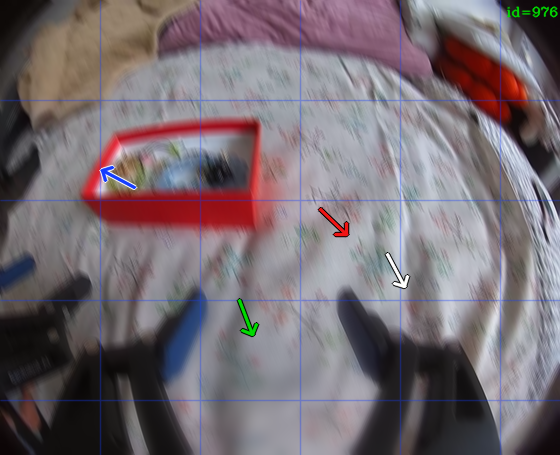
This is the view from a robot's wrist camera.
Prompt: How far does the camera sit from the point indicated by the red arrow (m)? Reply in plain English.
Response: Depth: 0.192 m.

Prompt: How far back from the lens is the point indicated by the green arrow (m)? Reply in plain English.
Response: It's roughly 0.154 m from the lens.

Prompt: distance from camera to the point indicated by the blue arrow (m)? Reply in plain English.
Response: 0.175 m from the camera.

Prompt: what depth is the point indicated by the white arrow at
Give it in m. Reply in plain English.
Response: It's 0.171 m away.

